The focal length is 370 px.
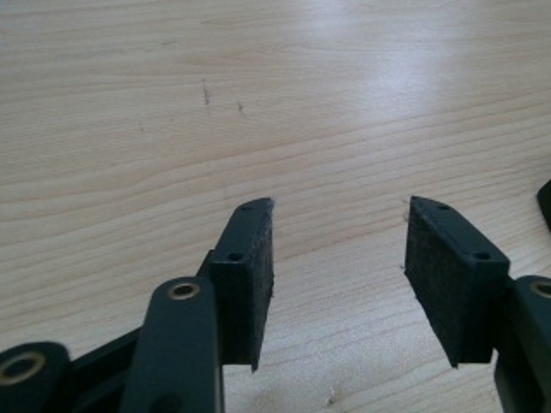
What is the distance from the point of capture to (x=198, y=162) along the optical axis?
21.9 cm

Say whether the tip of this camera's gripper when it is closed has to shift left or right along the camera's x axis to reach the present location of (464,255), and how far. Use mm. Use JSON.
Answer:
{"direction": "right", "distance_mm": 19}

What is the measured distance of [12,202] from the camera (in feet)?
0.67

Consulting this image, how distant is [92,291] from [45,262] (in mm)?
30

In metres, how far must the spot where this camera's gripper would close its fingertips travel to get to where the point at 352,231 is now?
0.08

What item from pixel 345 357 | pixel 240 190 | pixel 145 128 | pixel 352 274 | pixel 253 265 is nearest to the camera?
pixel 253 265

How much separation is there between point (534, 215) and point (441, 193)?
0.168 ft

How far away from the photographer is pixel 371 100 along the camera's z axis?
0.25 m

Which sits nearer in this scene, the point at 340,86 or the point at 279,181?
the point at 279,181

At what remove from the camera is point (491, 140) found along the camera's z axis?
0.756 ft

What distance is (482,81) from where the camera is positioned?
26.8cm

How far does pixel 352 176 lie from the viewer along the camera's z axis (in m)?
0.21

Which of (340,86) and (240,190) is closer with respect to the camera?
(240,190)

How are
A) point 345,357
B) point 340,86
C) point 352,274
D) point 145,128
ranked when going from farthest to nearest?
point 340,86 → point 145,128 → point 352,274 → point 345,357

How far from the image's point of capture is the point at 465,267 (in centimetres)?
7.0

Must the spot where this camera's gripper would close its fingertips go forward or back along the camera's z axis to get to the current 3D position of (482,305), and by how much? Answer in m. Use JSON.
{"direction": "back", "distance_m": 0.041}

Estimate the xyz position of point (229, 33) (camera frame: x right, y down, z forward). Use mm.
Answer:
(-36, -140, 303)

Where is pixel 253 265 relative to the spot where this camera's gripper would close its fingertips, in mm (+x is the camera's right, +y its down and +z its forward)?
(-23, 6, -33)

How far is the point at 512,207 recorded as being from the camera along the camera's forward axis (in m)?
0.20

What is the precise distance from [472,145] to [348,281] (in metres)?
0.13

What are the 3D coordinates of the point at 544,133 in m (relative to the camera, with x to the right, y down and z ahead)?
(0.179, -0.049, 0.234)

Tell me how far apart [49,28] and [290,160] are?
0.777ft

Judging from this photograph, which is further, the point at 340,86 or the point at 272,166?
the point at 340,86

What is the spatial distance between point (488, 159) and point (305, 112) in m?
0.12

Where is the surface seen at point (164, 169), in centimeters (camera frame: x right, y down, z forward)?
(-6.3, -2.1, 21.6)

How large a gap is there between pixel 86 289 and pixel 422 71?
262 millimetres

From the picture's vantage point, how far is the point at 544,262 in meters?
0.18
